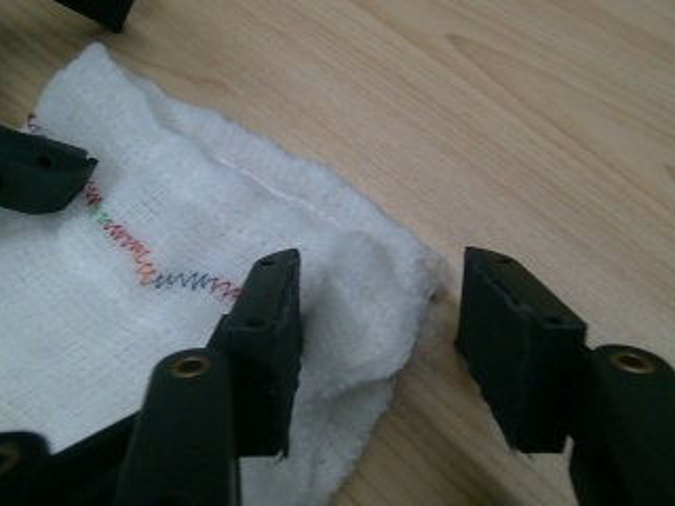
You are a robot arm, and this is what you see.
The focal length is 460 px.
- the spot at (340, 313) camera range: 9.2 centimeters
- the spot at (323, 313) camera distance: 9.3 centimeters
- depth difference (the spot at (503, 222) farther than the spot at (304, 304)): 2.7 centimeters
